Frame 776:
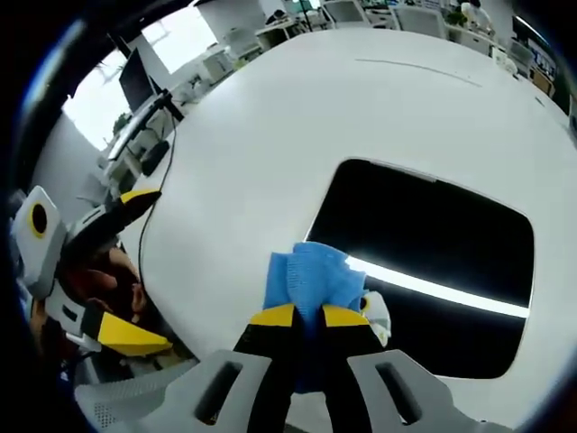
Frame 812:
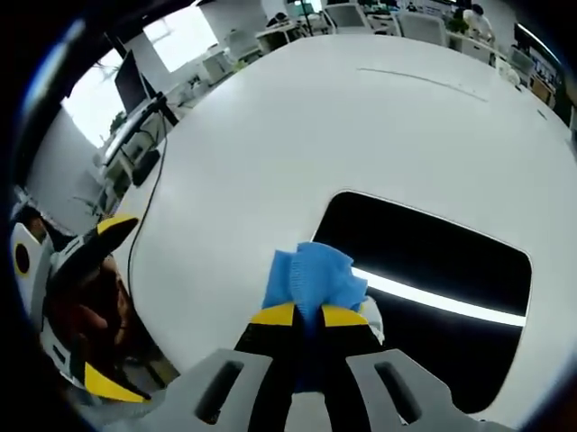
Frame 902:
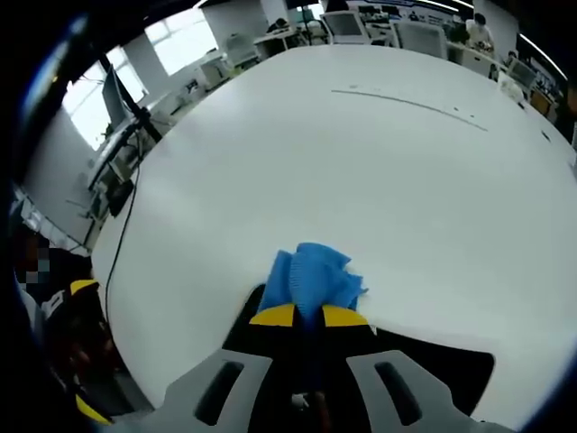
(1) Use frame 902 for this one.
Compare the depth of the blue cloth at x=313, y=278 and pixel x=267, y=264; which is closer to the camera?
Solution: The blue cloth at x=313, y=278
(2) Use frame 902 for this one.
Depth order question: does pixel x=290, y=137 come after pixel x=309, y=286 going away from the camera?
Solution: Yes
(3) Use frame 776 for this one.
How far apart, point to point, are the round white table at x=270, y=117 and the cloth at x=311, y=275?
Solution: ~24.6 centimeters
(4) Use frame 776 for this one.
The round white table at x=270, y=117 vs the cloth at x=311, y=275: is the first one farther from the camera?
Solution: Yes
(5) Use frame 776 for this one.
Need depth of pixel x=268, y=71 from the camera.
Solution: ~39.2 centimeters
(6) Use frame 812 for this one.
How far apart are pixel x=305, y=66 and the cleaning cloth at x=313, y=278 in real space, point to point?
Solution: ~48.1 centimeters
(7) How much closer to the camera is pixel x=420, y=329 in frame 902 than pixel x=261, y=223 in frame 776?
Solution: 7.5 centimeters
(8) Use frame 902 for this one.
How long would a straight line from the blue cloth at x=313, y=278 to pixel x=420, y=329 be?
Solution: ~9.3 centimeters
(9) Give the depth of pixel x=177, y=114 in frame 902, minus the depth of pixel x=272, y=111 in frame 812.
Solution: 276.1 centimeters
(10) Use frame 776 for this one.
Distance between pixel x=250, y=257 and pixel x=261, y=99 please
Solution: ~29.6 centimeters
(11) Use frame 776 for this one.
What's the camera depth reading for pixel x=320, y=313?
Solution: ~10.1 centimeters
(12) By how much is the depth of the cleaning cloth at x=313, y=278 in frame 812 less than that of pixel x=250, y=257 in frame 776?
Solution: 5.4 centimeters
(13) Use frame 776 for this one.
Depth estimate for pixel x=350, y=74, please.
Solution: ~26.6 centimeters
